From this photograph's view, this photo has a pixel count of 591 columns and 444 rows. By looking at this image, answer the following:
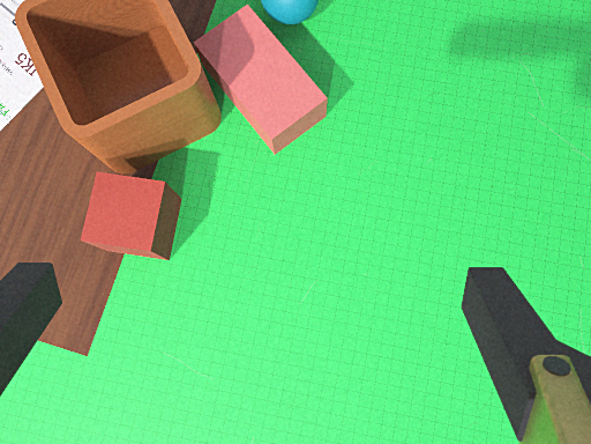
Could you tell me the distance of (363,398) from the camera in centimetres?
34.3

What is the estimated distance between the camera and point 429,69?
38.7cm

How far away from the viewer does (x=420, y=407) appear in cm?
34.1

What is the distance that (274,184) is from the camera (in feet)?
1.225

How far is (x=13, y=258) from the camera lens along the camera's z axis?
0.368 metres

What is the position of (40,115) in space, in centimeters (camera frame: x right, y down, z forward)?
(-18.6, -7.8, 38.8)

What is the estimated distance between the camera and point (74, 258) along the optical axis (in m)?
0.366

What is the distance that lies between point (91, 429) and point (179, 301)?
0.322 feet

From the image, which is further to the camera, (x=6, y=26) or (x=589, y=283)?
(x=6, y=26)

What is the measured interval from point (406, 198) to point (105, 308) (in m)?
0.219

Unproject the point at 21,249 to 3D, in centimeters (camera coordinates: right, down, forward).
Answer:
(-19.0, 1.9, 36.9)

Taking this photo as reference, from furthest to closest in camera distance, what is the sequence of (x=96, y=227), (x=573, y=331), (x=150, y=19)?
(x=150, y=19), (x=573, y=331), (x=96, y=227)

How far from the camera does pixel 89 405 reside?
34.7 cm

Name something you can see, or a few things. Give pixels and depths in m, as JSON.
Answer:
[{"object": "bin", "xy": [117, 72], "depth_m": 0.390}, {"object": "block", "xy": [132, 216], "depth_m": 0.326}]

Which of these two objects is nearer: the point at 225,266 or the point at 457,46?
the point at 225,266

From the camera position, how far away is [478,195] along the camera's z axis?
0.368m

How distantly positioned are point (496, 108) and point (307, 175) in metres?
0.144

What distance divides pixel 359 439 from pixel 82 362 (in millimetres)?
188
